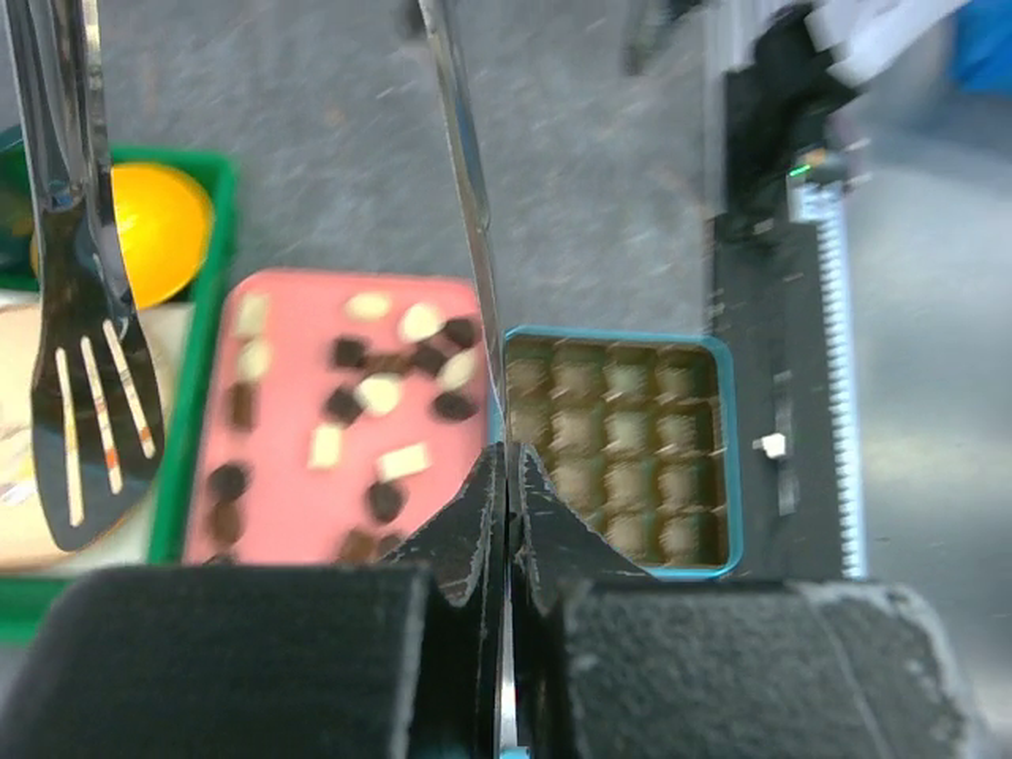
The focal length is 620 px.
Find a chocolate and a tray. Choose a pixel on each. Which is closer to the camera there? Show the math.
Chocolate: pixel (385, 498), depth ≈ 48.1 cm
Tray: pixel (26, 596), depth ≈ 43.3 cm
Comparison: 43.3 < 48.1
Closer: tray
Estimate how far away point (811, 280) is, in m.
0.584
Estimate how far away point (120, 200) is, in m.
0.502
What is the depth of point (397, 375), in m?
0.512
